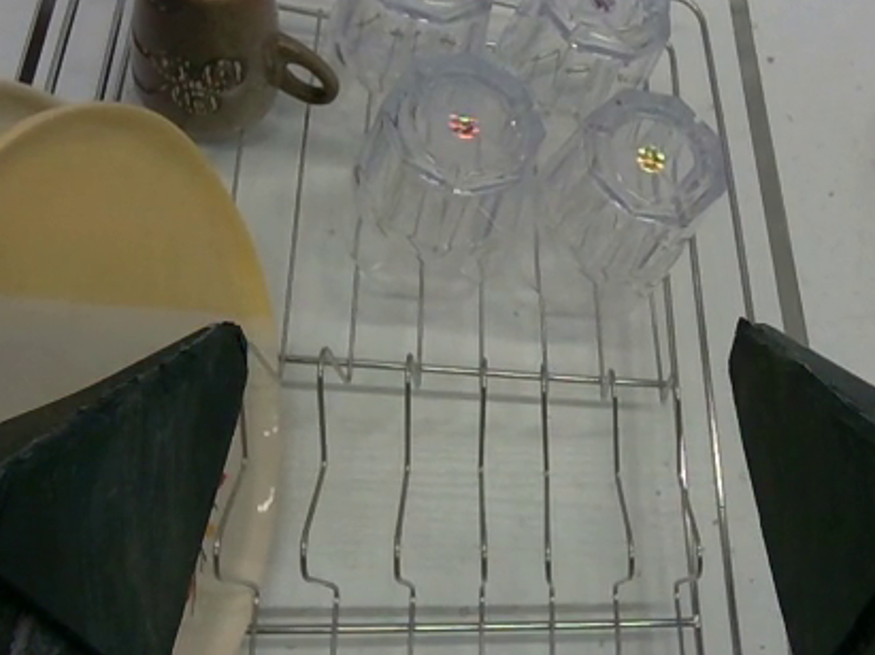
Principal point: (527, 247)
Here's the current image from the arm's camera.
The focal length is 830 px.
**Question:** What translation, in inches, carries the fingertip point onto the brown mug? Express it along the camera axes: x right, y down, z forward.
**Answer:** (-4.9, -4.1, 7.8)

